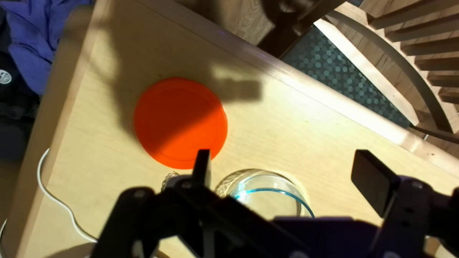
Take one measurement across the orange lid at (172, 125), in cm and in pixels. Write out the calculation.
True size ≈ 14.9 cm
Opposite edges: (140, 141), (220, 103)
Size in pixels = √((220 − 140)² + (141 − 103)²) = 89 px
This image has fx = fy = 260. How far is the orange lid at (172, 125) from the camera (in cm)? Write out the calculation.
Depth = focal length × true size ÷ size in pixels = 260 × 14.9 ÷ 89 = 43.5 cm
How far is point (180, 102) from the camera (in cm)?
42.1
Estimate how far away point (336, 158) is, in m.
0.438
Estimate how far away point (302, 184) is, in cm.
45.7
